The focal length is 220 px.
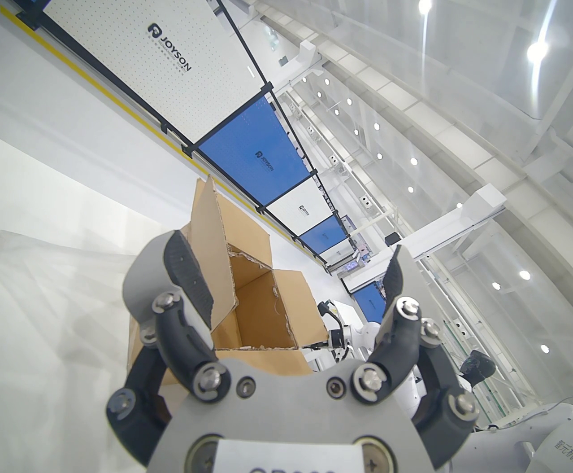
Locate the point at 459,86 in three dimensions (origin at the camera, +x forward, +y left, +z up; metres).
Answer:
(3.954, -3.491, 3.043)

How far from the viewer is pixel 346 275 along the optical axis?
6.458 meters

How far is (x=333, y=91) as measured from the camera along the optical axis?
7421 mm

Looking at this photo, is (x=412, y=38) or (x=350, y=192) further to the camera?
(x=350, y=192)

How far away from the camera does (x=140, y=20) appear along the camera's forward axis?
1.462 m

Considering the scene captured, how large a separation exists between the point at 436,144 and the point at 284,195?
4.445 metres

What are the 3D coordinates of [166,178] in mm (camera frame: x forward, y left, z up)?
(1828, 1033, 495)

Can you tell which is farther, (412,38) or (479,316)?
(479,316)

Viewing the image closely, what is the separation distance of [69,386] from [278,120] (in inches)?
108.87

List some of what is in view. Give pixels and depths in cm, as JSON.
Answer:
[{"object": "box", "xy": [263, 304], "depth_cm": 57.1}]

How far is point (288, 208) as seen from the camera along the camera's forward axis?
3.841 m

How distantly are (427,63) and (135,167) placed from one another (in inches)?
235.40

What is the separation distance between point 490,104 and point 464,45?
1.158 metres

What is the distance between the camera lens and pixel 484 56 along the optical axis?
314.2cm

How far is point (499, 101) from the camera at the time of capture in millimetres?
3372

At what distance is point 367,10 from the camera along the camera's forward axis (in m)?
4.913

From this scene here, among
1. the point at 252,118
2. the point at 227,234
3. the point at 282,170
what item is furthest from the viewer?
the point at 282,170

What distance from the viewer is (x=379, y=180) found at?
707.3 centimetres
